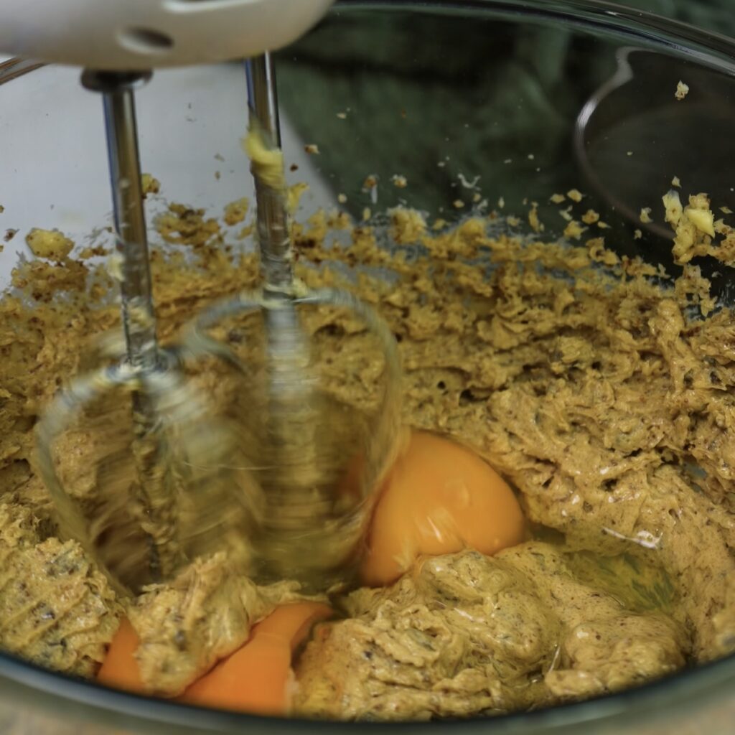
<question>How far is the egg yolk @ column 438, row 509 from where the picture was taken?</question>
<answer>Its depth is about 405 millimetres.</answer>
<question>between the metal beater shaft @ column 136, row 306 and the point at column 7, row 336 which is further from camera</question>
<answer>The point at column 7, row 336 is farther.</answer>
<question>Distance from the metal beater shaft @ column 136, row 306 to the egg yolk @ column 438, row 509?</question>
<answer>They're about 127 millimetres apart.</answer>
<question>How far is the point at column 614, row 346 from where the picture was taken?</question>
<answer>423 millimetres or so.</answer>
